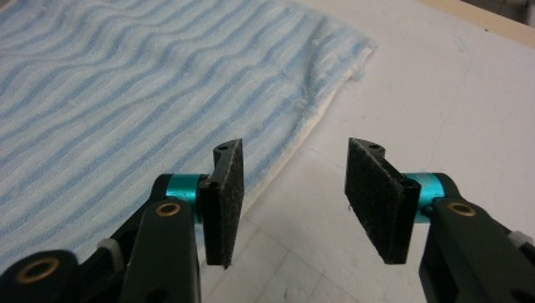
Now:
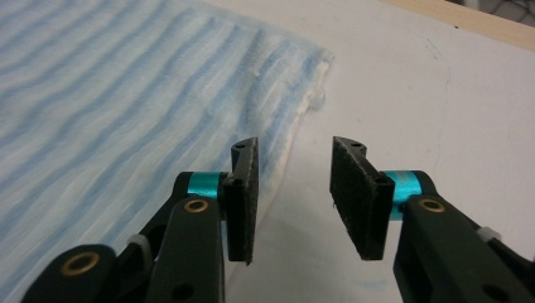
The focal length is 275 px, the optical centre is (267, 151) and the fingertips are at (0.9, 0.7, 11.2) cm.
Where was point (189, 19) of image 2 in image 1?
[272, 7]
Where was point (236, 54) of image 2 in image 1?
[304, 35]
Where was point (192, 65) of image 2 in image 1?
[273, 38]
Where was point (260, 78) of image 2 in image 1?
[320, 48]
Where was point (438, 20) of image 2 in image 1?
[471, 23]
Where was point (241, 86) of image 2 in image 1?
[307, 56]
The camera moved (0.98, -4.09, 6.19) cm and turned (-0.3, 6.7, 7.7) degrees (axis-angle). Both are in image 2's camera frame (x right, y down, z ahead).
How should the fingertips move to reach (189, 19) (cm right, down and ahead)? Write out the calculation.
Same point in image 1: (272, 7)
Lens distortion: small
Corrected for the turn = (272, 7) rotated by (0.3, -6.7, -7.7) degrees = (220, 7)
Parallax in x = 220 - 189 = 31 px
Pixels from centre = 220 - 267 = -47 px
Depth = (focal length * move right - pixels from centre * move ahead) / parallax = (275 * 0.98 - (-47) * 6.19) / 31 = (269.5 - (-290.93)) / 31 = 560.43 / 31 = 18.1 cm
Right of the camera = (x - centre x) * depth / focal length = (189 - 267) * 18.1 / 275 = -5.1 cm
Down from the camera = (y - centre y) * depth / focal length = (19 - 151) * 18.1 / 275 = -8.7 cm
From the fingertips = (right, down, depth) - fingertips = (-5.1, -8.7, 18.1) - (0.9, 0.7, 11.2) = (-6.0, -9.4, 6.9) cm
Between the fingers? no
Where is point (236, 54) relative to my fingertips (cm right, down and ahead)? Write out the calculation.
Same point in image 1: (304, 35)
Lens distortion: small
Corrected for the turn = (304, 35) rotated by (0.3, -6.7, -7.7) degrees = (256, 32)
Parallax in y = 32 - 54 = -22 px
Pixels from centre = 32 - 151 = -119 px
Depth = (focal length * move down - pixels from centre * move ahead) / parallax = (275 * (-4.09) - (-119) * 6.19) / (-22) = (-1124.75 - (-736.61)) / (-22) = -388.14 / (-22) = 17.6 cm
Right of the camera = (x - centre x) * depth / focal length = (236 - 267) * 17.6 / 275 = -2.0 cm
Down from the camera = (y - centre y) * depth / focal length = (54 - 151) * 17.6 / 275 = -6.2 cm
From the fingertips = (right, down, depth) - fingertips = (-2.0, -6.2, 17.6) - (0.9, 0.7, 11.2) = (-2.9, -6.9, 6.4) cm
Between the fingers? no
